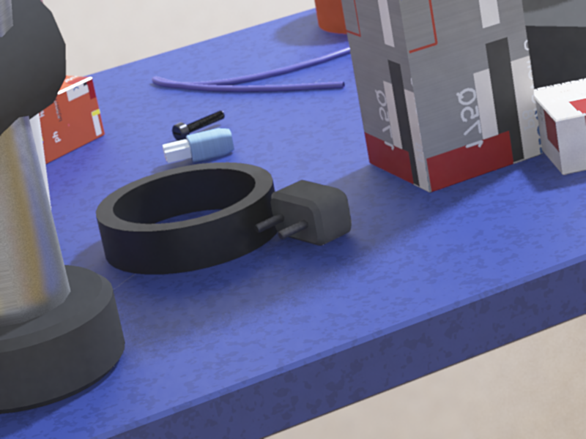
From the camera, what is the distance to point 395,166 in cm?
99.3

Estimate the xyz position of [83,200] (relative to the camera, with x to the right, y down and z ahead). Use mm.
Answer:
(-120, -11, 1052)

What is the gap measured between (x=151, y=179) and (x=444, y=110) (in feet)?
0.534

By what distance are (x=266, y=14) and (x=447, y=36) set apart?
2.309 feet

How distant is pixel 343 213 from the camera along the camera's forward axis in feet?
3.023

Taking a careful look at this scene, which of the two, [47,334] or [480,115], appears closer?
[47,334]

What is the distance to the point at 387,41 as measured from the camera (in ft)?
3.128

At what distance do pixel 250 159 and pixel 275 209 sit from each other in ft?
0.441

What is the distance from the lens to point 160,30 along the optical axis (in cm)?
159.5

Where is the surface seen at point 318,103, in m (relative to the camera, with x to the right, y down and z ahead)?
(0.016, -0.072, 1.145)

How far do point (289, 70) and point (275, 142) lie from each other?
0.139 meters

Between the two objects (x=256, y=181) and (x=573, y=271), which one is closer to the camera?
(x=573, y=271)

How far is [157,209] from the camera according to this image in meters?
0.994

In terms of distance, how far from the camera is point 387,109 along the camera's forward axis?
0.980 m

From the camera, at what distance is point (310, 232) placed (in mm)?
920

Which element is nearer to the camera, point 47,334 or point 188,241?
point 47,334

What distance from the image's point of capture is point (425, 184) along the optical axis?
96.5 centimetres
